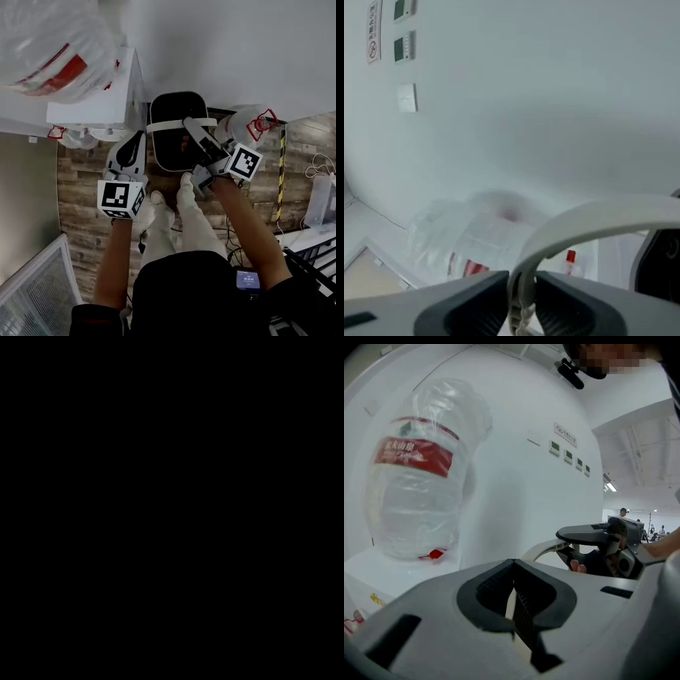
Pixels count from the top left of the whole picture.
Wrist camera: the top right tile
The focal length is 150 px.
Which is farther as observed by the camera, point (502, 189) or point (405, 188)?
point (405, 188)

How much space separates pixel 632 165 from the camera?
0.273 m

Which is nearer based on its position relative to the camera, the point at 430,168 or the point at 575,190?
the point at 575,190

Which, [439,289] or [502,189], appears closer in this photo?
[439,289]

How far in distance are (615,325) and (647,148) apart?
1.086 ft

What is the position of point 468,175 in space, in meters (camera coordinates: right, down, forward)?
(-0.133, 0.021, 0.466)

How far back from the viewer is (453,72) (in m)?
0.345

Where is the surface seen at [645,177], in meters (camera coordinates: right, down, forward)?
(0.285, 0.010, 0.267)

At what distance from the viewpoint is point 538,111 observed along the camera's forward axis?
314mm

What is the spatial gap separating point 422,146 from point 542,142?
399 millimetres

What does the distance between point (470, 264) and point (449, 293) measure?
0.281 m

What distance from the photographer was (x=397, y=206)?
2.703 feet

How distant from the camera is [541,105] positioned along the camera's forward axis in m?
0.307

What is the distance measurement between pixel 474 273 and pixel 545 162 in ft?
0.964

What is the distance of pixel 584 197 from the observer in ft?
1.137

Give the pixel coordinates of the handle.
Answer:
(649,213)

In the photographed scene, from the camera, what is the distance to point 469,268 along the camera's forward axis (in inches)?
11.23

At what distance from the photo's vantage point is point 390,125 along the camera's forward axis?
0.520 metres
